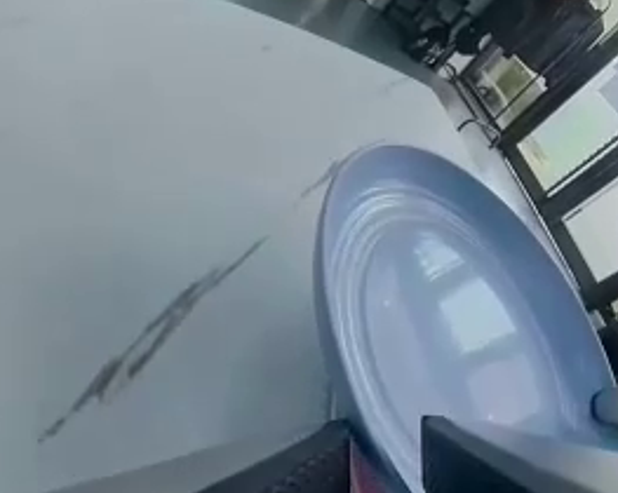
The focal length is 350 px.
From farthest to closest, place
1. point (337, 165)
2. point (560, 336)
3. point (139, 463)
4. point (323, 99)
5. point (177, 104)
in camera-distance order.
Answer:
1. point (323, 99)
2. point (337, 165)
3. point (177, 104)
4. point (560, 336)
5. point (139, 463)

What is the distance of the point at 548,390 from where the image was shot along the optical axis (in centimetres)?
16.4

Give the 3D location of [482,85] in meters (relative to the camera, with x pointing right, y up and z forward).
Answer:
(1.765, 1.719, 3.242)

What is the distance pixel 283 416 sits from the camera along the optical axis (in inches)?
7.46

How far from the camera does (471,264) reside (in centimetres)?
17.9

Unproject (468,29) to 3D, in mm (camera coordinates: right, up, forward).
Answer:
(1383, 2017, 2732)

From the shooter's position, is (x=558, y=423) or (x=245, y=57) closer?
(x=558, y=423)

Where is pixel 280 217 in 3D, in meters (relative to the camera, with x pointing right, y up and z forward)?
(-0.021, 0.022, 0.270)

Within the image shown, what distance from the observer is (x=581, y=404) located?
0.163 meters

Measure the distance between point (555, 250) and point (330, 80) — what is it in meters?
2.710

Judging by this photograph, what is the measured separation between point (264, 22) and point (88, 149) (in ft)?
1.054

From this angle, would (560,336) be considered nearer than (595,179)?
Yes

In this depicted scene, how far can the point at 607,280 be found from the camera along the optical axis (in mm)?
2006

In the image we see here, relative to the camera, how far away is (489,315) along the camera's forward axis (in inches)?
6.83

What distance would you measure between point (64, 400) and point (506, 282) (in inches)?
9.49

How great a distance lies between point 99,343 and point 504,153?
3.381 m

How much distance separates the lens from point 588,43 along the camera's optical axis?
6.386 feet

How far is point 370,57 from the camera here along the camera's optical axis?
2.683m

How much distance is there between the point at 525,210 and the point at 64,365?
3.001 meters

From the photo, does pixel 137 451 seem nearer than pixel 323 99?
Yes

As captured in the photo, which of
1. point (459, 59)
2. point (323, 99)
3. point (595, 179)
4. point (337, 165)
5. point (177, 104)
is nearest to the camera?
point (177, 104)

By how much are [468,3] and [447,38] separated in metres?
0.388

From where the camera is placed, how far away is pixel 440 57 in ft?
9.992
